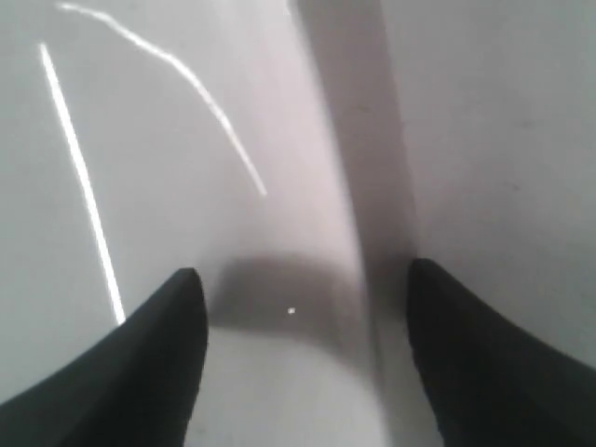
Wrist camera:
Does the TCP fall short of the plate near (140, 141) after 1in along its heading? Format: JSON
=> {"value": false}
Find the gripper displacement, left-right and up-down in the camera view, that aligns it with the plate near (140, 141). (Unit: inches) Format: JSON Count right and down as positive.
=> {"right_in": -1.5, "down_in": -1.8}
